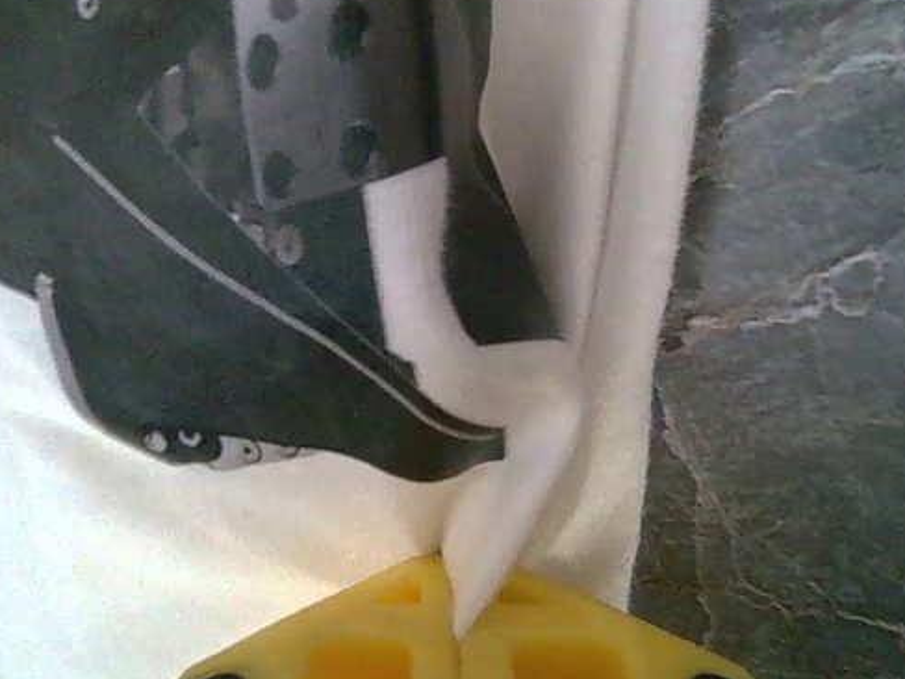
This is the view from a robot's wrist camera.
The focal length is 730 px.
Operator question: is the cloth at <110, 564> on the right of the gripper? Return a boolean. False
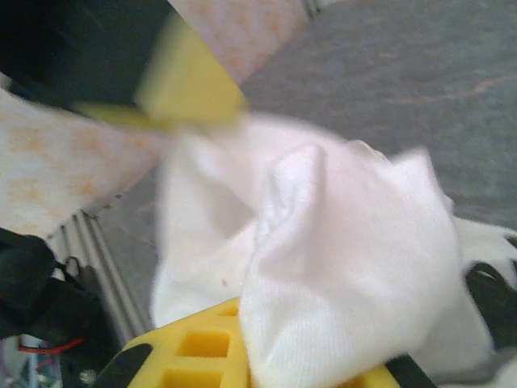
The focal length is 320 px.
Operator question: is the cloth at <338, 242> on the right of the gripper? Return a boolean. True
